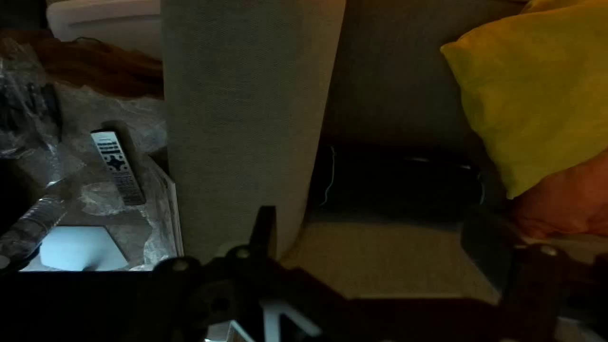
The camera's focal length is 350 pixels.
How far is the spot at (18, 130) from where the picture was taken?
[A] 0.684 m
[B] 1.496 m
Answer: [A]
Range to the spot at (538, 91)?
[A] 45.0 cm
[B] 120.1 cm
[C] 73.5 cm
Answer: [C]
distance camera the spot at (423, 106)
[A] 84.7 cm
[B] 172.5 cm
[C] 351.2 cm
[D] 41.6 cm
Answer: [A]
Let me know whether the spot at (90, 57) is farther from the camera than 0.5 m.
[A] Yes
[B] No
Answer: [A]
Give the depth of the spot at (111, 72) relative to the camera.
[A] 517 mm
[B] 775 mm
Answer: [B]
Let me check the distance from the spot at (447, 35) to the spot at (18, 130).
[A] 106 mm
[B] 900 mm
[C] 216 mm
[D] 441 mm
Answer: [B]
